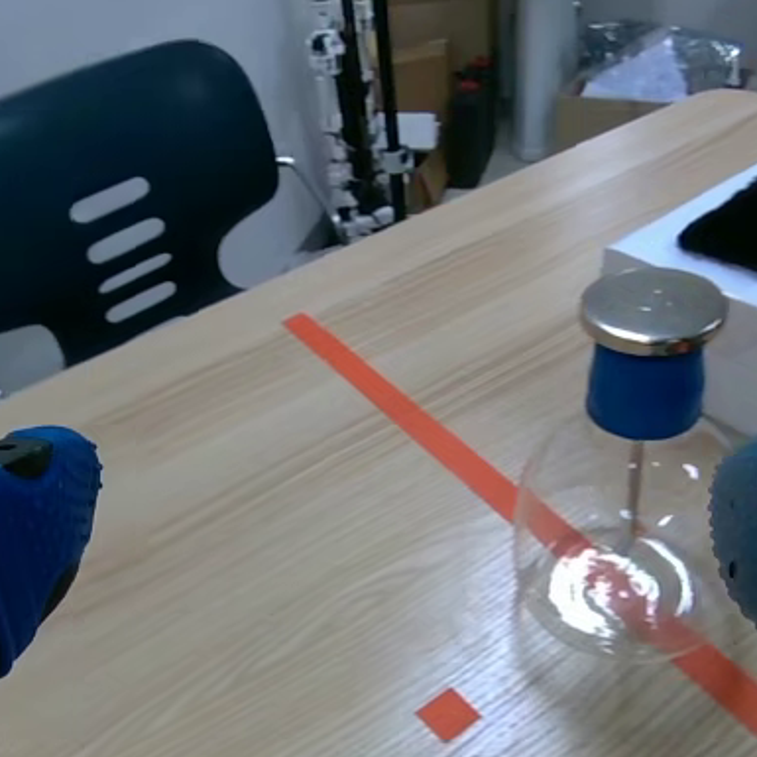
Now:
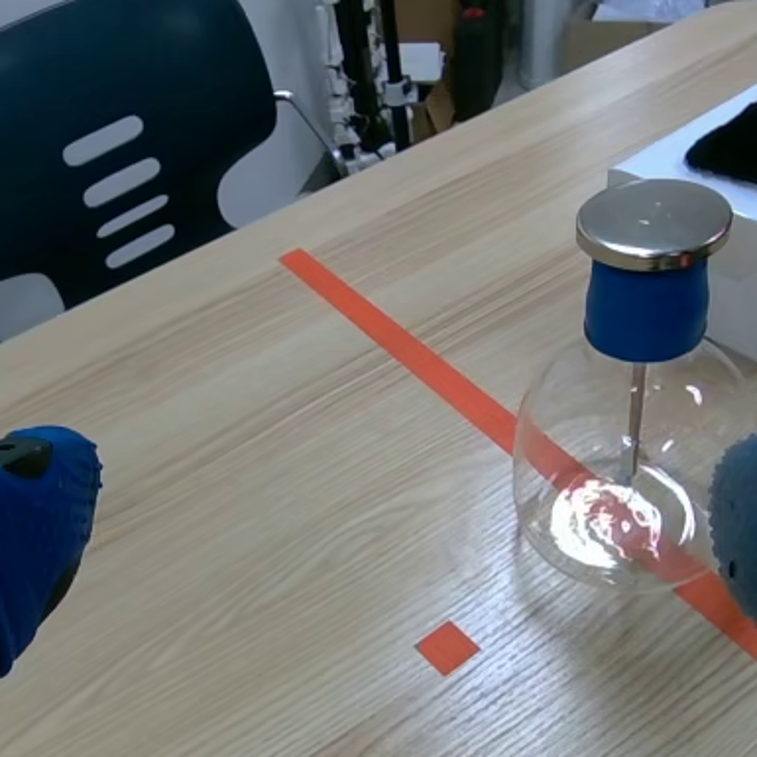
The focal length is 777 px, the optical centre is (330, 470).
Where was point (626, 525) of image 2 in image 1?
[623, 594]
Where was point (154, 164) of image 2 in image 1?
[158, 223]
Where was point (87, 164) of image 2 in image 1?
[93, 222]
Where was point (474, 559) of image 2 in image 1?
[475, 625]
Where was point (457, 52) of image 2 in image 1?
[451, 122]
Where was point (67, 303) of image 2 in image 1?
[69, 357]
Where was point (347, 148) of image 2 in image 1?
[344, 210]
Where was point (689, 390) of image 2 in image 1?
[685, 467]
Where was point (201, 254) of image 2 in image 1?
[206, 315]
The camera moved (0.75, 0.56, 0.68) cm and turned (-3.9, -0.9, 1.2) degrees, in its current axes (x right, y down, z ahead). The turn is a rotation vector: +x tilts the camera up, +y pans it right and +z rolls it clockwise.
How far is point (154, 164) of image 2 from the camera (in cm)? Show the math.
In image 1: (158, 223)
Lens distortion: small
With the camera's turn undone = (158, 223) rotated by (3.9, 0.9, -1.2) degrees = (161, 168)
Disparity in x = 161 - 154 = 7 px, too small to triangulate
Depth ≈ 98.7 cm
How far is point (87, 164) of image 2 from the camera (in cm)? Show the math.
In image 1: (93, 222)
Lens distortion: small
With the camera's turn undone = (93, 222) rotated by (3.9, 0.9, -1.2) degrees = (95, 169)
Disparity in x = 95 - 87 = 8 px, too small to triangulate
Depth ≈ 93.9 cm
